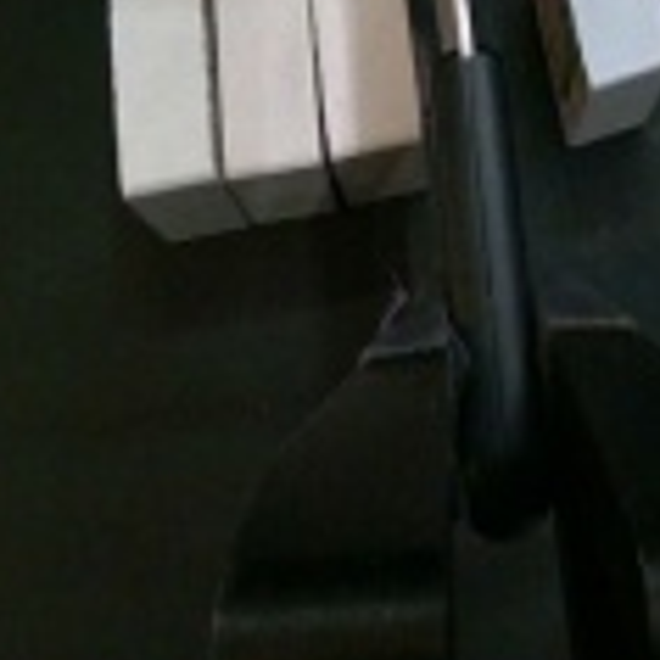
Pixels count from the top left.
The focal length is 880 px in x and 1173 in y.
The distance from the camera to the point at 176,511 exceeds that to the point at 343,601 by 16.2 centimetres.
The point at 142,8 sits 21.2 centimetres from the camera.
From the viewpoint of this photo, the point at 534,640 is 21.7 centimetres away.
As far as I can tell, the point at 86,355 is 24.6 centimetres from the camera.
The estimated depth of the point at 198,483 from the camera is 23.6 centimetres.
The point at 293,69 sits 20.5 centimetres from the camera.
